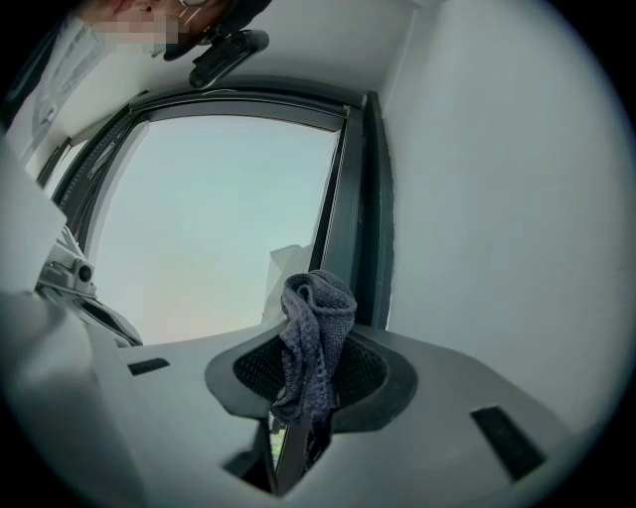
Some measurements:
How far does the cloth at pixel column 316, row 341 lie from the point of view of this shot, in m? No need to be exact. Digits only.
0.08
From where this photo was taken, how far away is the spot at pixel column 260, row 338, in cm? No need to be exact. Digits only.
7
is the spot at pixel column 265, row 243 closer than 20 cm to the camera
No
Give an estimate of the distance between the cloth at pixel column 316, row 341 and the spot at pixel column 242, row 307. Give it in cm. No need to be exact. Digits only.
25
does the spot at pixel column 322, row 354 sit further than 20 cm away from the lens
No
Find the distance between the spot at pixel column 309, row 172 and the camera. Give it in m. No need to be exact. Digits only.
0.34
